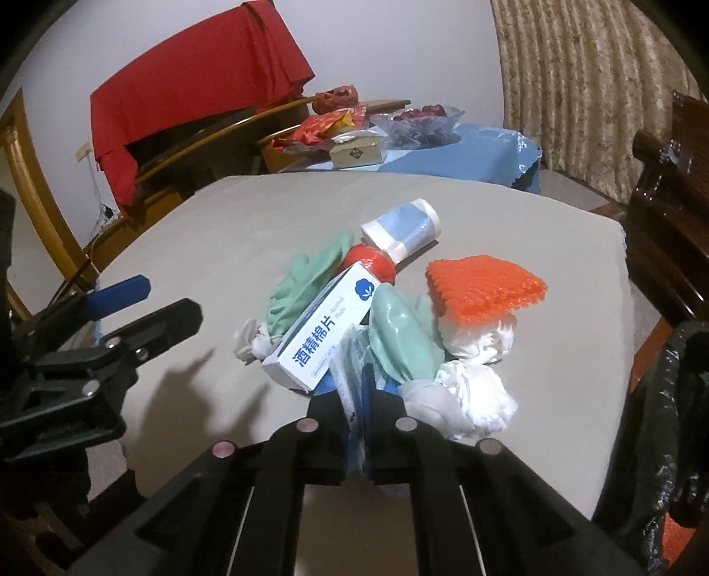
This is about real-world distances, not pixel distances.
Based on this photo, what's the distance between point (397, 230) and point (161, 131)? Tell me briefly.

Looks like 152.5 centimetres.

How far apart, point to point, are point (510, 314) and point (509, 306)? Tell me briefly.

Close to 3.1 centimetres.

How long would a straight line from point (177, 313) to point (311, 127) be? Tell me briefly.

Around 75.7 centimetres.

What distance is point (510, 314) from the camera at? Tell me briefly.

Estimated at 16.9 centimetres.

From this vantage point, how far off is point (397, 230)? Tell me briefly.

Close to 29.2 centimetres.

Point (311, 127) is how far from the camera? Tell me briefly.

Approximately 66.3 centimetres.

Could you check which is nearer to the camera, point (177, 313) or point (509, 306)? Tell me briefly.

Point (177, 313) is in front.

